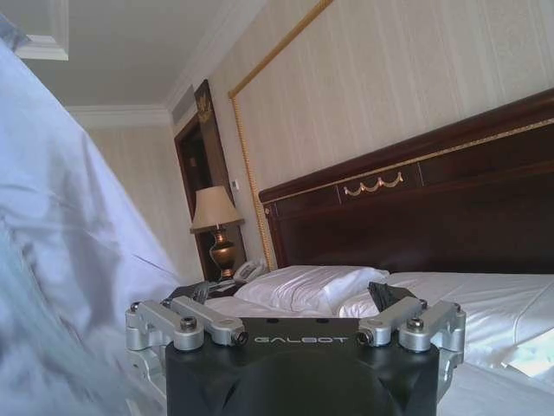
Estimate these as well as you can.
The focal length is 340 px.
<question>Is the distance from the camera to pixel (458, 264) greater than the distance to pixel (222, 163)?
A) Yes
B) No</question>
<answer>B</answer>
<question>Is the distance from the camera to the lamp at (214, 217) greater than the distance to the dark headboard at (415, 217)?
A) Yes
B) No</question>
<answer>A</answer>
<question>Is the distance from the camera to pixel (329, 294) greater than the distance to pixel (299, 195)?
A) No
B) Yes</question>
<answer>A</answer>
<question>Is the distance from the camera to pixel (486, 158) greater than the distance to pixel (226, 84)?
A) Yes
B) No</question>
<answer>B</answer>
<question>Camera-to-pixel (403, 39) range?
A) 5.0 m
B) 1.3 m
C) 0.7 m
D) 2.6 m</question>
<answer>B</answer>
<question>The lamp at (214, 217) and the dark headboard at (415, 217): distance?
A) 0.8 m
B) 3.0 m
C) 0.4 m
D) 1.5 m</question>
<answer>D</answer>
